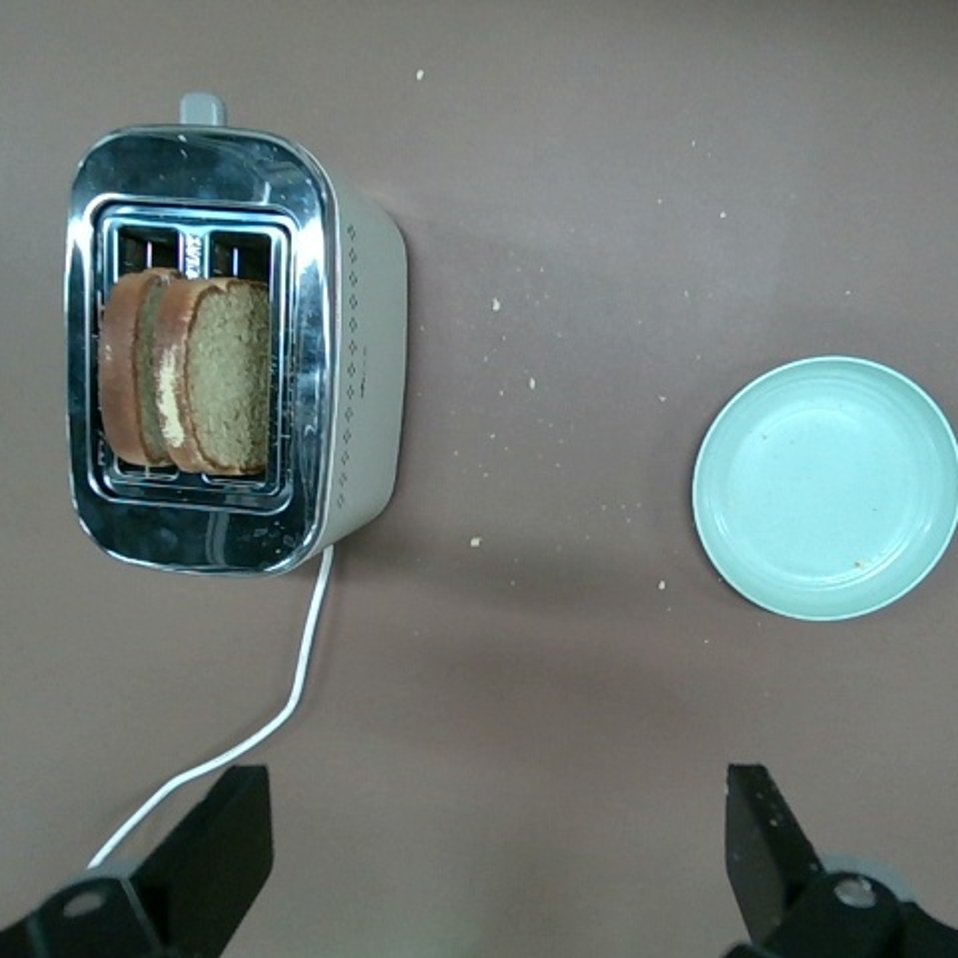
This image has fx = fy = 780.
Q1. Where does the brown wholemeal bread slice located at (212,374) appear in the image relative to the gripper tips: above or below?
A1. In the image, the brown wholemeal bread slice located at (212,374) is above the gripper tips.

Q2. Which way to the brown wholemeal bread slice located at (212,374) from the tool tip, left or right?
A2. Hmm, left.

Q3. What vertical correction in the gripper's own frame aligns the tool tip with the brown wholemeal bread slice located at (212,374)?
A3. Shift 10.0 cm up.

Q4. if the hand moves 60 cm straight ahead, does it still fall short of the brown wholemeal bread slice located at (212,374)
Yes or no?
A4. No.

